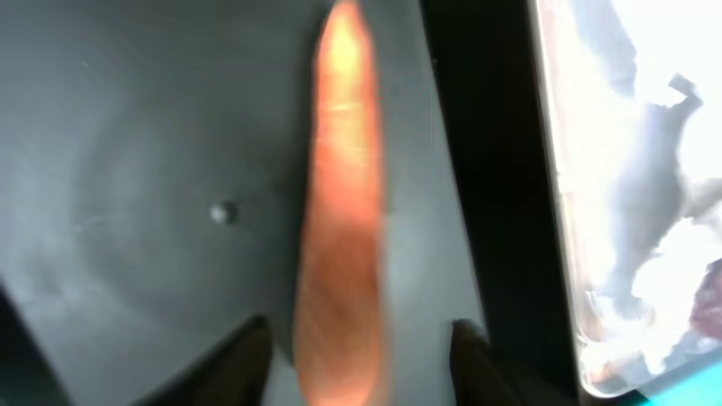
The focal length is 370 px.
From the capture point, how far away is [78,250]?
11.0 centimetres

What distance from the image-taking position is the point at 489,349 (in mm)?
75

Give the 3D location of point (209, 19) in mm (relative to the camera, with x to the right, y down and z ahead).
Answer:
(-46, -55, 109)

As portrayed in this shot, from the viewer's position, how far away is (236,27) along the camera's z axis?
0.364ft

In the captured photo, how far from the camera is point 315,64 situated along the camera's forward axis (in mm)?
119

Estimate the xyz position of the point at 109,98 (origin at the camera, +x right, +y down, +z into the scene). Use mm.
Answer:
(-73, -31, 105)

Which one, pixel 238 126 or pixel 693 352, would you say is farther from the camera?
pixel 693 352

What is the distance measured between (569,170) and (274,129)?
0.12 metres

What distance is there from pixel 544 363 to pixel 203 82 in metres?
0.15

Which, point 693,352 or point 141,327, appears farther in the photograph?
point 693,352

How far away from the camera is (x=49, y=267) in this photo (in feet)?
0.36

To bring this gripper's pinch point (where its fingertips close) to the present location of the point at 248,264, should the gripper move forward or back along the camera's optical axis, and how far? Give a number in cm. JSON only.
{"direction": "forward", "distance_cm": 2.9}

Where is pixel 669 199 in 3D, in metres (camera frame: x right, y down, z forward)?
(0.147, -0.002, 0.173)

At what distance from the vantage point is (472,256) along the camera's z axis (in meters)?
0.15

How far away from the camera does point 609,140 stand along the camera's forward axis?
0.511 ft

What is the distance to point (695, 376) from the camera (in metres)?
0.19

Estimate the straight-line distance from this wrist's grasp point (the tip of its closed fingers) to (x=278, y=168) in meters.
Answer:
0.06

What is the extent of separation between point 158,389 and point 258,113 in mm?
100

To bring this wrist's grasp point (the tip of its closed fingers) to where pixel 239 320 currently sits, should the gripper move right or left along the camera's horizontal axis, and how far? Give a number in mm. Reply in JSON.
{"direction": "left", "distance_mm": 42}

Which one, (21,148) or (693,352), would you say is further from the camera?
(693,352)

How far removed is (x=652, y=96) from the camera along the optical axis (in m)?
0.16

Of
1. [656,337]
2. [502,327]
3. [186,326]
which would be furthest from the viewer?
[656,337]

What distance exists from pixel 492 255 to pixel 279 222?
80mm

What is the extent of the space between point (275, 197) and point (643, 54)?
0.498 ft

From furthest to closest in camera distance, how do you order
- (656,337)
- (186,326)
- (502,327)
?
(656,337)
(502,327)
(186,326)

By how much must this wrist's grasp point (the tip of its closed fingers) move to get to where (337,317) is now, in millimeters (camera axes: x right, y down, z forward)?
(-6, -2, 8)

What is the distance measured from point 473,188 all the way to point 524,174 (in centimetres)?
2.6
